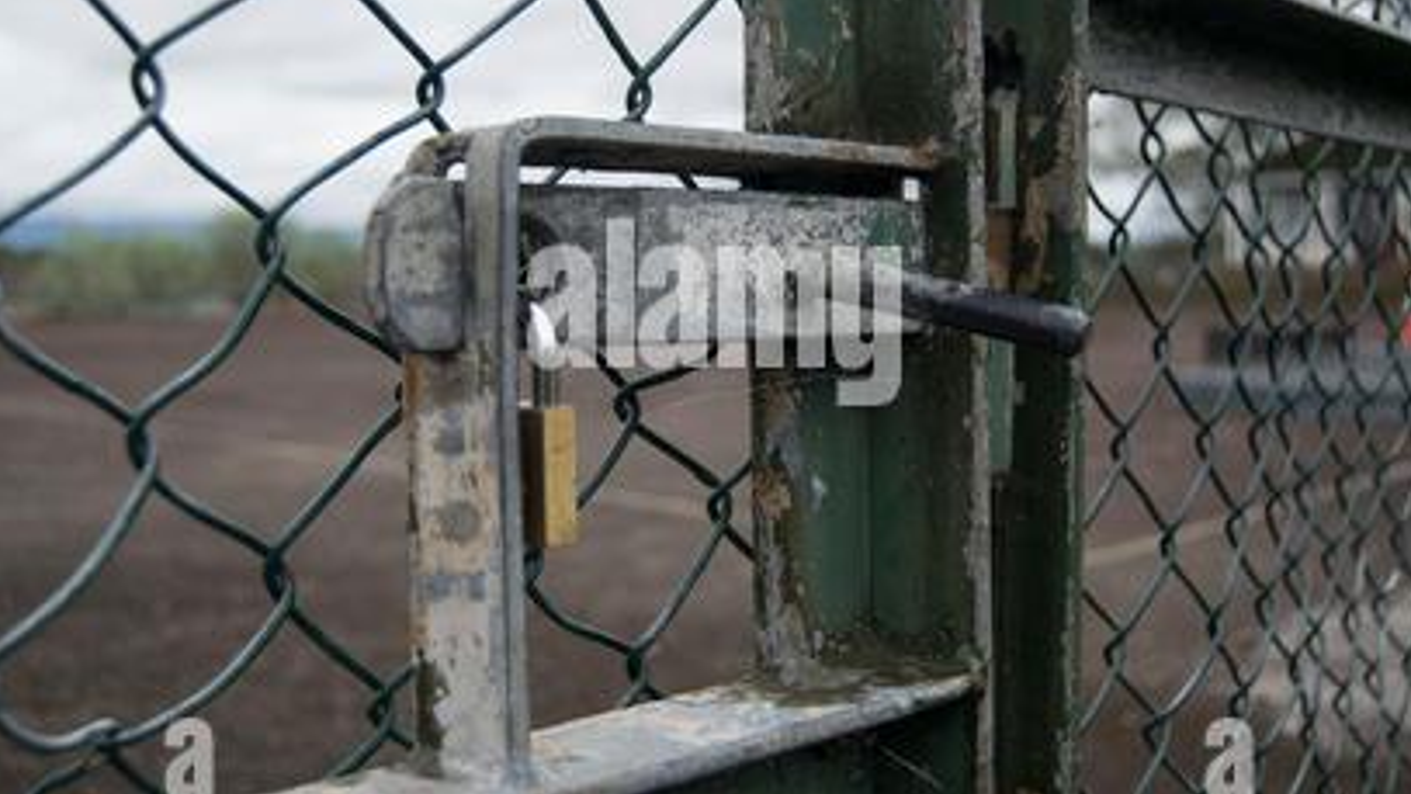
Q: Does the weathered metal bracket located at 667,216 surpass 1.4 inches in width? True or false?
A: True.
Q: How far back from the lens is the weathered metal bracket located at 667,216? Round it.
A: About 26 inches.
Q: length the padlock located at 549,449 please
Round it.
A: About 3 inches.
Q: Depth estimate for the padlock located at 549,449, please. Round it.
A: About 25 inches.
